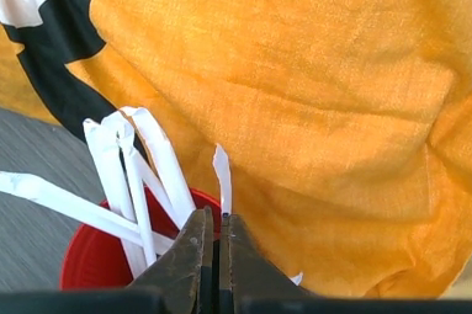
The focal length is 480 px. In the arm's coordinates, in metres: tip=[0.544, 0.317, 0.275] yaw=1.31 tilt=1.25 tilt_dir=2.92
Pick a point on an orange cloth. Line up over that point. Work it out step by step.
Orange cloth: at (340, 26)
Going straight down, the gripper lands at: (264, 304)
Offset right in the picture: about 0.050 m
Offset up in the picture: about 0.105 m
Picture right, in the arm's axes = (cos(yaw), sin(yaw)) = (cos(1.31), sin(1.31)) = (0.258, 0.966)
Picture up, in the arm's axes = (-sin(yaw), cos(yaw)) = (-0.966, 0.258)
Move = offset right * picture right + offset up * picture up = 0.050 * (0.258, 0.966) + 0.105 * (-0.966, 0.258) = (-0.089, 0.075) m
New position = tip + move = (0.544, 0.317) + (-0.089, 0.075) = (0.455, 0.392) m
Length of the move = sqrt((-0.089)^2 + 0.075^2) = 0.116 m
Lined up to begin with (within 0.02 m)? 0.116 >= 0.02, so no
